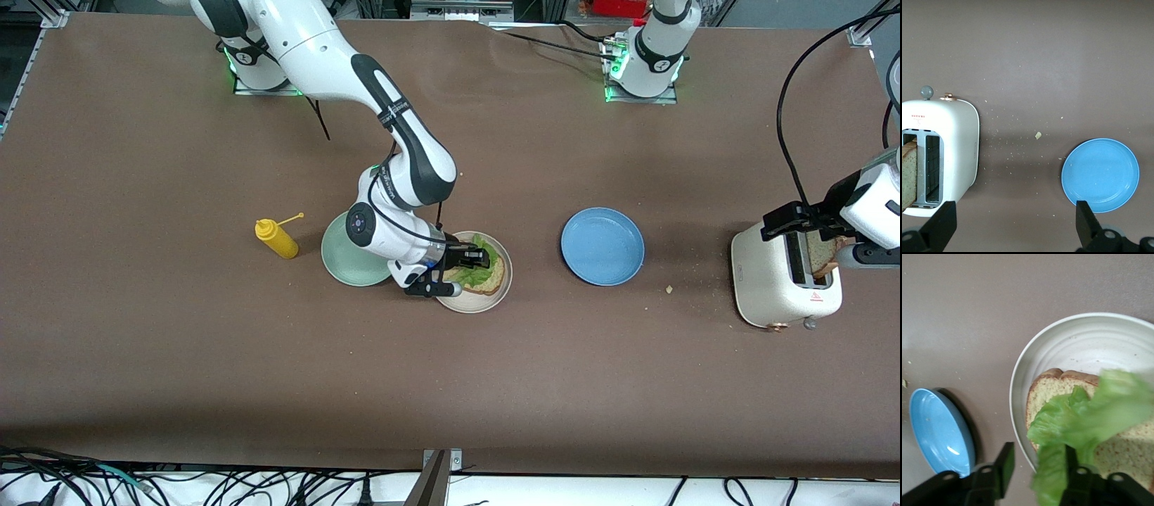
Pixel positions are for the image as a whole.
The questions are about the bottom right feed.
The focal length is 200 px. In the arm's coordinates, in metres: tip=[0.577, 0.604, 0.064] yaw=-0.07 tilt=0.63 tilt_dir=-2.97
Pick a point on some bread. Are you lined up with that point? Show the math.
Bread: pixel (1136, 435)
Spot straight below the gripper: (1040, 454)
Error right in the image: about 0.063 m
Error up in the image: about 0.016 m
Image right, in the arm's axes = (cos(yaw), sin(yaw)) = (cos(-0.07), sin(-0.07)) = (0.998, -0.070)
Image up, in the arm's axes = (-sin(yaw), cos(yaw)) = (0.070, 0.998)
Move = error right * image right + error up * image up = 0.063 * (0.998, -0.070) + 0.016 * (0.070, 0.998) = (0.064, 0.012) m
Target = tip + move = (0.577, 0.604) + (0.064, 0.012) = (0.641, 0.616) m
Distance to move = sqrt(0.064^2 + 0.012^2) = 0.065 m
Lined up (within 0.02 m)? 0.065 >= 0.02, so no
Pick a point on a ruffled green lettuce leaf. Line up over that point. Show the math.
Ruffled green lettuce leaf: pixel (1094, 417)
Spot straight below the gripper: (1040, 454)
Error right in the image: about 0.038 m
Error up in the image: about 0.036 m
Image right, in the arm's axes = (cos(yaw), sin(yaw)) = (cos(-0.07), sin(-0.07)) = (0.998, -0.070)
Image up, in the arm's axes = (-sin(yaw), cos(yaw)) = (0.070, 0.998)
Move = error right * image right + error up * image up = 0.038 * (0.998, -0.070) + 0.036 * (0.070, 0.998) = (0.040, 0.033) m
Target = tip + move = (0.577, 0.604) + (0.040, 0.033) = (0.617, 0.637) m
Distance to move = sqrt(0.040^2 + 0.033^2) = 0.052 m
Already lined up (within 0.02 m)? 0.052 >= 0.02, so no
